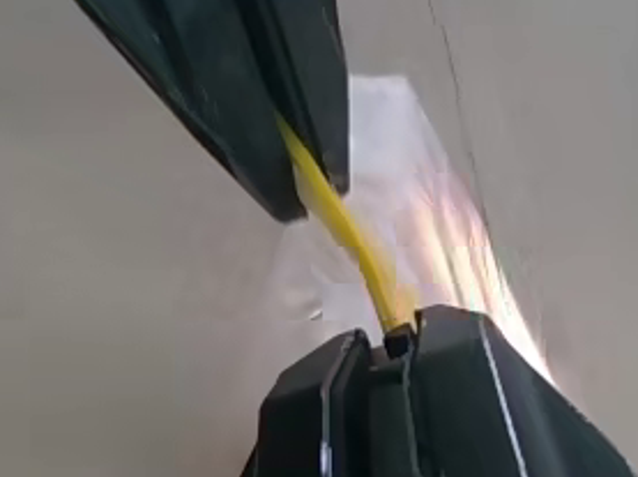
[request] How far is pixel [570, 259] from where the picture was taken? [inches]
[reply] Around 12.9 inches
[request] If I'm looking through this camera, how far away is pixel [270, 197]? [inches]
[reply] Around 4.7 inches
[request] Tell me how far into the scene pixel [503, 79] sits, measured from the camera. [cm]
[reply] Around 36.0 centimetres
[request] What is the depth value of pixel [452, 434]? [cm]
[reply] Around 6.9 centimetres
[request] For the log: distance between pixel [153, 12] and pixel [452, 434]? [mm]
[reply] Around 63 millimetres
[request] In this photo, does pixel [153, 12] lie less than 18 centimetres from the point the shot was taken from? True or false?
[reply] True
